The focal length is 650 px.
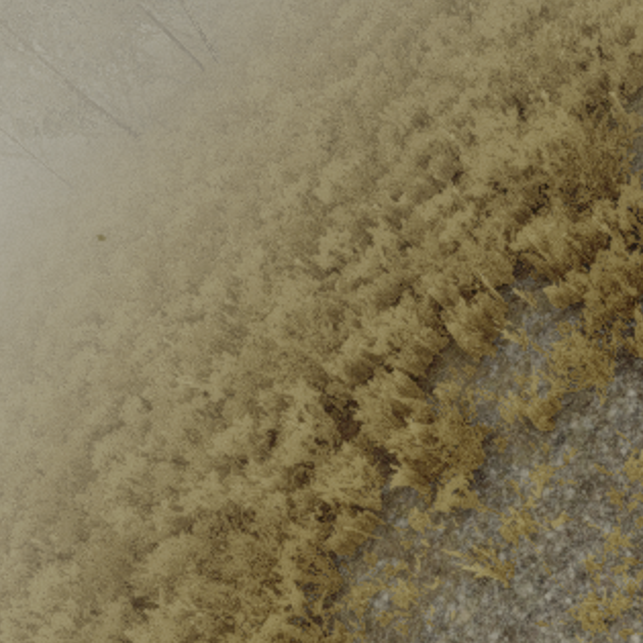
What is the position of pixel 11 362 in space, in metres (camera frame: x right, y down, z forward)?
(-6.53, 0.89, 15.31)

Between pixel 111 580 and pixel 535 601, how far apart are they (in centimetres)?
469

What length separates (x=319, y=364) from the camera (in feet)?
22.0

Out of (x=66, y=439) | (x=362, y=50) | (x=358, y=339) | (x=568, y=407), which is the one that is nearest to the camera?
(x=568, y=407)

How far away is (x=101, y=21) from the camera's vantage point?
674 inches

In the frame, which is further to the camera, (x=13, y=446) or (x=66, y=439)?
(x=13, y=446)

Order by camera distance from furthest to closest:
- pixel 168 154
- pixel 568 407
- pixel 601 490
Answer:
pixel 168 154, pixel 568 407, pixel 601 490

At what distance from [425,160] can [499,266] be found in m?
2.97

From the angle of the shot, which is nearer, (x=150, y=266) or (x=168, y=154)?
(x=150, y=266)

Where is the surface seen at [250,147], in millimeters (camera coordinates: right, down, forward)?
(-1204, -3159, 12310)

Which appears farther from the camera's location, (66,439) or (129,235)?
(129,235)

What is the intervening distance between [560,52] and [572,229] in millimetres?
2664

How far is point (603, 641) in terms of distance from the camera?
3326 mm

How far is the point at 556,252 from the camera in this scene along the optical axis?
15.4 feet

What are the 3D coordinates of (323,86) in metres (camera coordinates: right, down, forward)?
(0.12, -4.15, 11.75)

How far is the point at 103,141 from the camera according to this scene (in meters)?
25.0

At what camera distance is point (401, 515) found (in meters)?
4.93

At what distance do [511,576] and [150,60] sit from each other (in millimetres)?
17785

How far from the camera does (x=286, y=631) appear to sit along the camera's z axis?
445 centimetres

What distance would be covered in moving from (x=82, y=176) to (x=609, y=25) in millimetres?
19605

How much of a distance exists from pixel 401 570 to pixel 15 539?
7.30 m

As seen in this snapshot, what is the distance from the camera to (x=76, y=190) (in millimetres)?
21439

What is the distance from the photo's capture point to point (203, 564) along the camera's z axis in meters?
5.96
